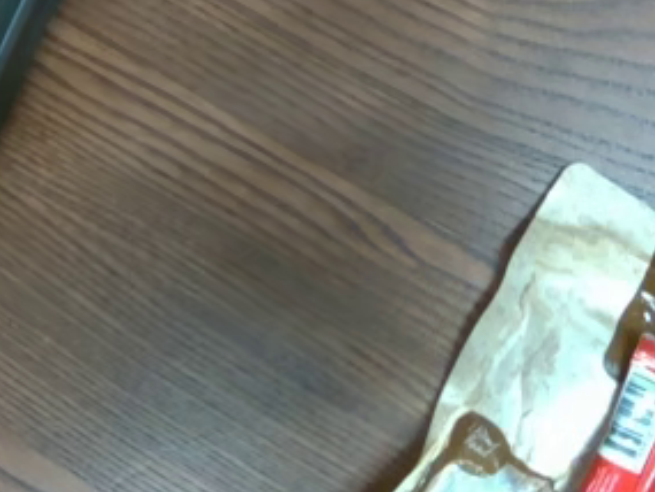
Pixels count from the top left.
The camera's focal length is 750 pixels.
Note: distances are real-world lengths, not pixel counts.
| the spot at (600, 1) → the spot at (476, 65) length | 52 mm |
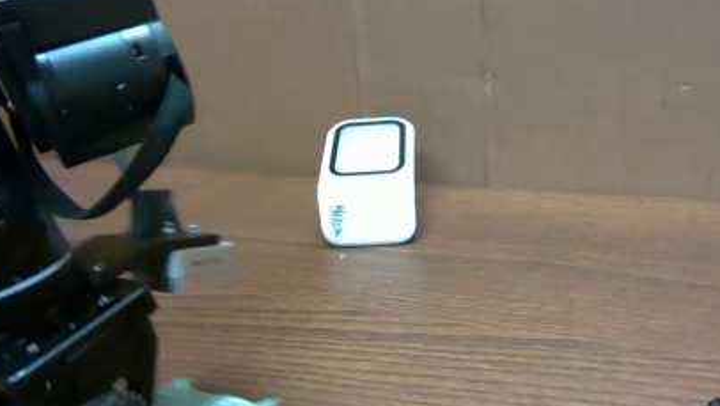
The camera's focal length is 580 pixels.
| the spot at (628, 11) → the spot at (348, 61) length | 298 mm |
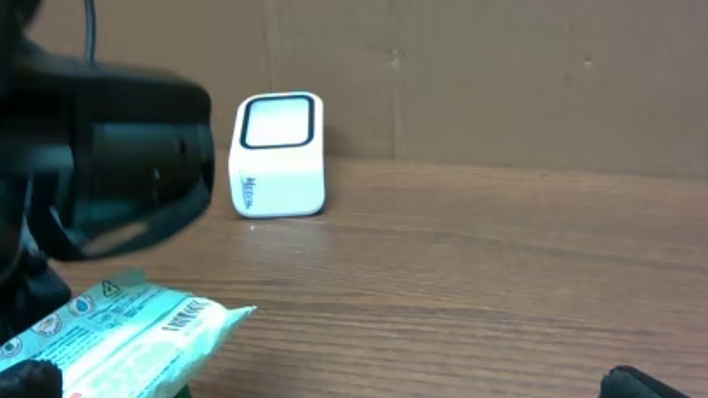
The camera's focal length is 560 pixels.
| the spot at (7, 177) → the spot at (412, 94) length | 463 mm |
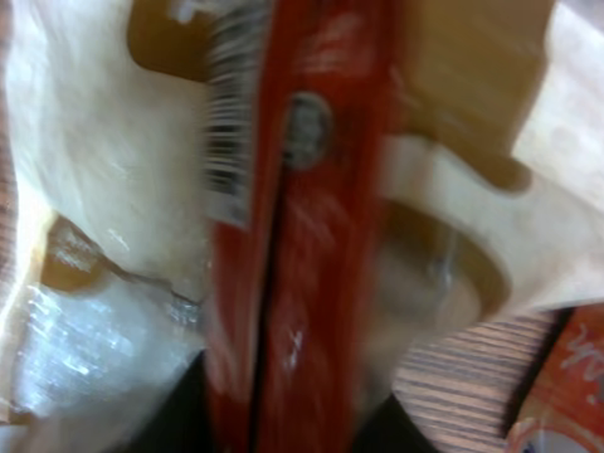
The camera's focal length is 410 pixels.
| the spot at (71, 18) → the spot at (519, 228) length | 131 mm |
